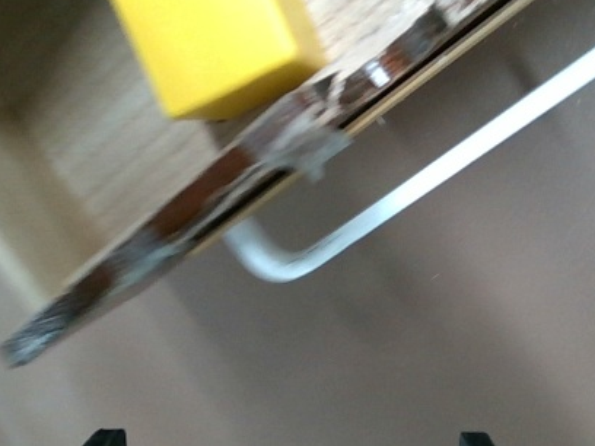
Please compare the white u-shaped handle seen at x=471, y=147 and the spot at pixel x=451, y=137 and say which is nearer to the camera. white u-shaped handle seen at x=471, y=147
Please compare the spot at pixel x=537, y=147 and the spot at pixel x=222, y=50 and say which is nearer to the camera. spot at pixel x=222, y=50
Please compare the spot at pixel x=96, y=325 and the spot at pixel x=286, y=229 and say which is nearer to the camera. spot at pixel x=286, y=229
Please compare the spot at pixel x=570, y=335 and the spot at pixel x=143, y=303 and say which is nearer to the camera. spot at pixel x=570, y=335
